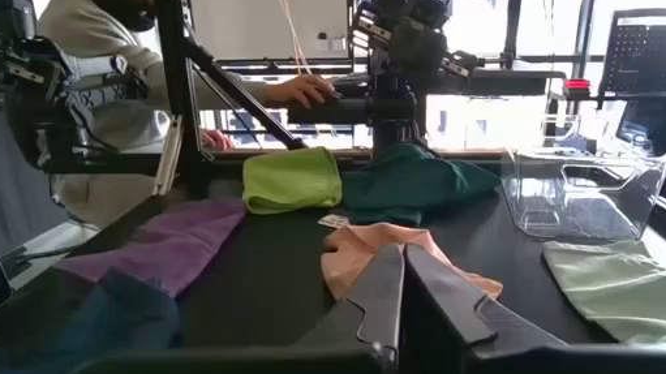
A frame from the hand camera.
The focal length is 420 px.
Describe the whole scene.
Several cloths in different colours, including purple, lime green, dark green, peach and pale green, lie on a dark tabletop with a clear container at the right. The dark jaws of a gripper reach in from the bottom, near the peach cloth. Behind the table are black robotic equipment, bright windows and a person in a light-coloured top.
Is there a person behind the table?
Yes, on the left.
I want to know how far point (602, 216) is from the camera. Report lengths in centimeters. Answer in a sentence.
It's 49.1 cm away.
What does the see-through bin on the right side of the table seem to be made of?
It seems to be made of clear plastic.
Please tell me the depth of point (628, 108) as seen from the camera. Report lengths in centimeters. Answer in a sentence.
That's 215.1 cm.
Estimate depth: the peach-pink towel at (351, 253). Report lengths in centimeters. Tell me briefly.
Roughly 41.9 cm.
